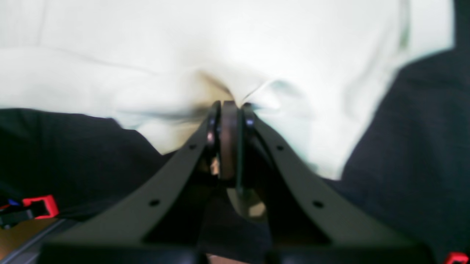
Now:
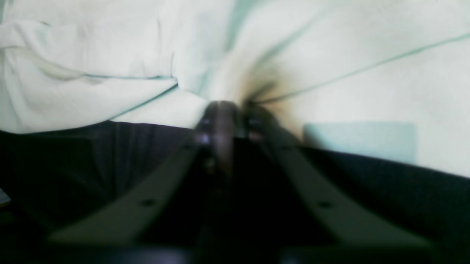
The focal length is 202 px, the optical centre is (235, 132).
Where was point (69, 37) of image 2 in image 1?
out of view
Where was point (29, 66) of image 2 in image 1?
out of view
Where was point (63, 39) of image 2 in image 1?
out of view
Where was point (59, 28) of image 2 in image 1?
out of view
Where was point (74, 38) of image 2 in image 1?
out of view
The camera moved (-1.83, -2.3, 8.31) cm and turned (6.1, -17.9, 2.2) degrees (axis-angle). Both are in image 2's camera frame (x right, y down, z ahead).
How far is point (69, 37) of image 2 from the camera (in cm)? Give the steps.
In image 1: out of view, so can't triangulate
Depth ≈ 16.2 cm
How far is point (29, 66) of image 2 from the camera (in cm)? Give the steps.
In image 1: out of view, so can't triangulate
Depth ≈ 18.3 cm
